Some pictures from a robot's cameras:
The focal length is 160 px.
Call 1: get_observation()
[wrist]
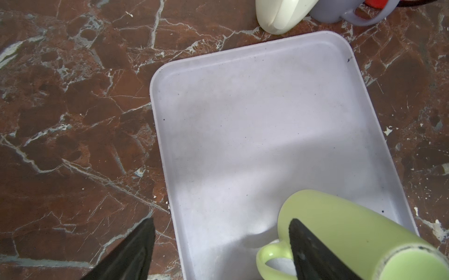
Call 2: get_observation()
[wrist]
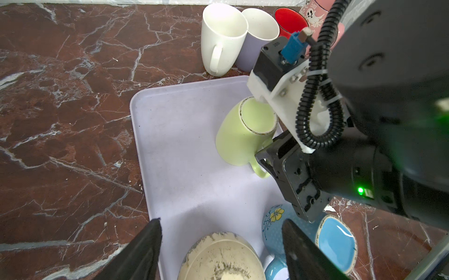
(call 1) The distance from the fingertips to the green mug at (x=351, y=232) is 9.3 cm.
